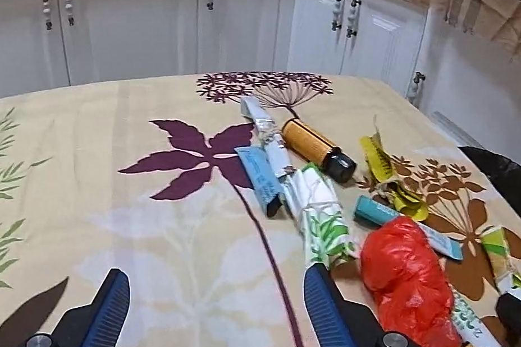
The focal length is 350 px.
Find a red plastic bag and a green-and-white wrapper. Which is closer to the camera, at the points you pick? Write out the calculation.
Red plastic bag: pixel (402, 273), depth ≈ 14.8 cm
Green-and-white wrapper: pixel (312, 200), depth ≈ 20.8 cm
Compare the depths: 14.8 < 20.8
Answer: red plastic bag
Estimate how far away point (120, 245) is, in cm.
20.5
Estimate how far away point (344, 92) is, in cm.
38.5
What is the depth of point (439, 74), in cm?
60.0
